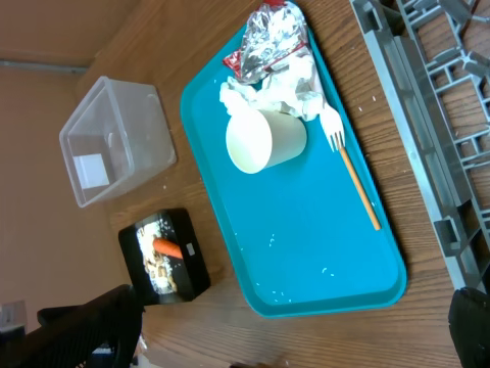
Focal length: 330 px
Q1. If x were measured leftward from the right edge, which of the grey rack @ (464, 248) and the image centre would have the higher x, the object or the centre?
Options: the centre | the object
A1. the centre

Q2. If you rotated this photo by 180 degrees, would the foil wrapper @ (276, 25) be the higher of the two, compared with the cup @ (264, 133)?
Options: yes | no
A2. no

